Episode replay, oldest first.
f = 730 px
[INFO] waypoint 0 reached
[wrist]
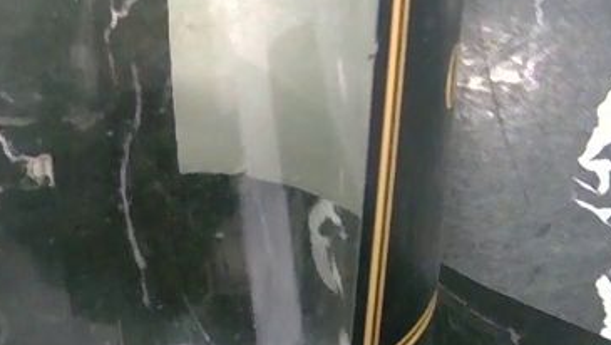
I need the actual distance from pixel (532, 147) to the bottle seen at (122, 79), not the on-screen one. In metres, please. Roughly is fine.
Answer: 0.09 m
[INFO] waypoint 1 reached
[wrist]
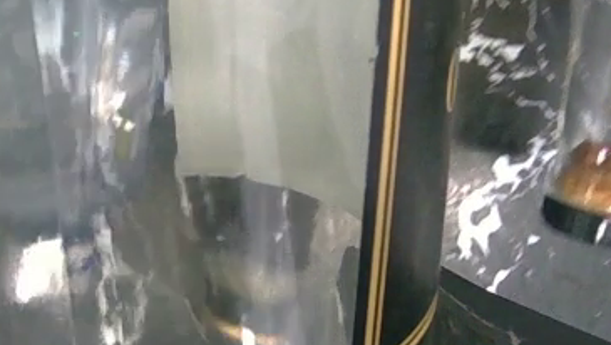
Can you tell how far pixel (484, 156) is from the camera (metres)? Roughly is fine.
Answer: 0.30 m
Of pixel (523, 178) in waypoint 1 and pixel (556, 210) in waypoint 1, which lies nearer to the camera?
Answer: pixel (556, 210) in waypoint 1
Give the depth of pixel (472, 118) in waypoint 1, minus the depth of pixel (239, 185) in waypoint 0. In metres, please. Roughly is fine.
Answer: 0.20 m
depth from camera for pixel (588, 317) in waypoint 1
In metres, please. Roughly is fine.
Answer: 0.32 m
